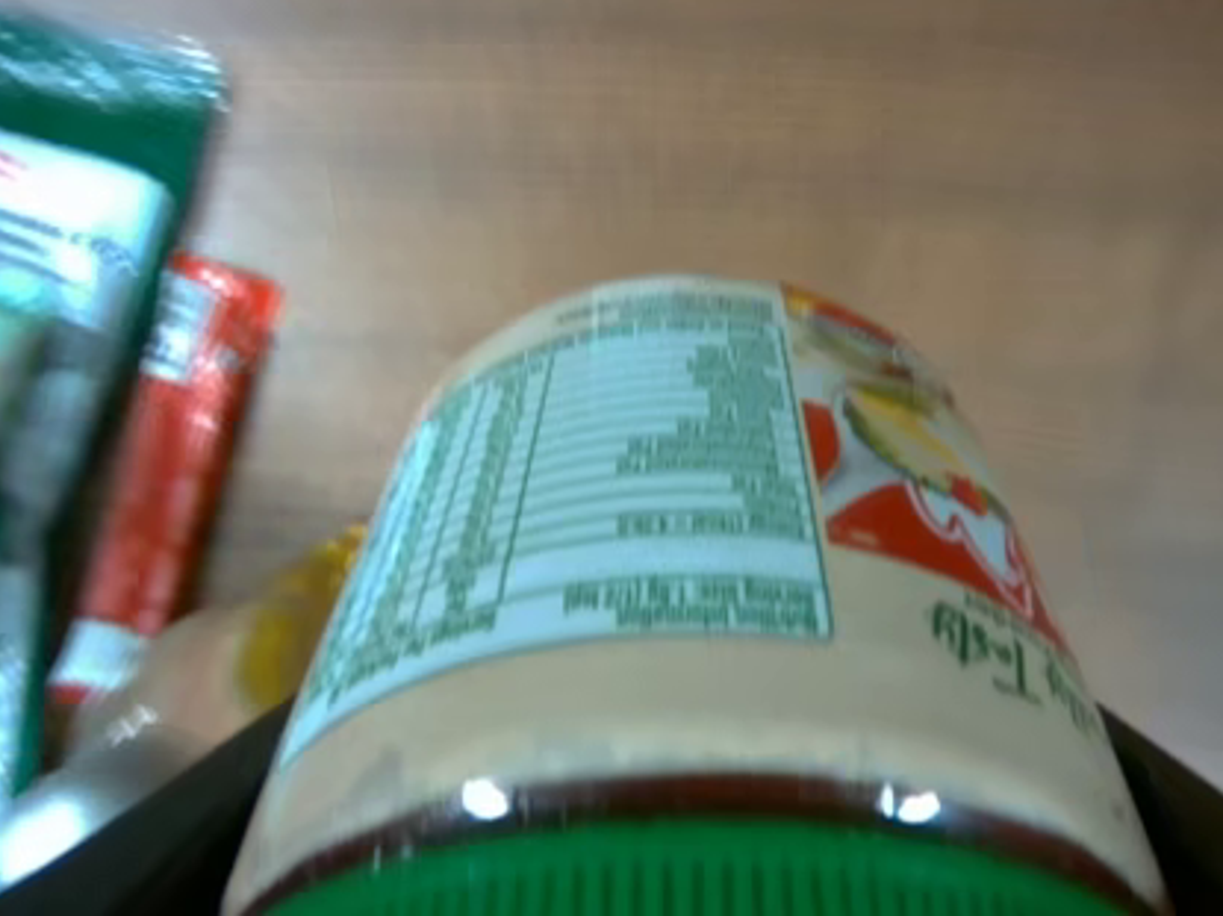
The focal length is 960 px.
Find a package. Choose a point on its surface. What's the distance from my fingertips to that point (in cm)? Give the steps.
Where the fingertips would meet: at (692, 734), depth ≈ 9.5 cm
Package: at (216, 316), depth ≈ 31.1 cm
Ahead = object depth − fingertip depth = 31.1 − 9.5 = 21.6 cm
Right of the fingertips ≈ -15.6 cm
Down from the fingertips ≈ -5.7 cm
Straight-line distance = √(ahead² + right² + down²) = √(21.6² + (-15.6)² + (-5.7)²) = 27.2 cm
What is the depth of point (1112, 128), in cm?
30.9
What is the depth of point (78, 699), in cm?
31.7
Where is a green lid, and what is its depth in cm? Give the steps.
Position in the image: (655, 867)
Edges: (355, 867), (1032, 867)
Span in pixels = 1032 − 355 = 677 px
Real span ≈ 4.0 cm
Distance from the camera = focal length × real span / span in pixels = 960 × 4.0 / 677 = 5.7 cm
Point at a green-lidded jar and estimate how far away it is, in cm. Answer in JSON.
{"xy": [694, 693], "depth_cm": 5.9}
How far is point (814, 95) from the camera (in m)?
0.31
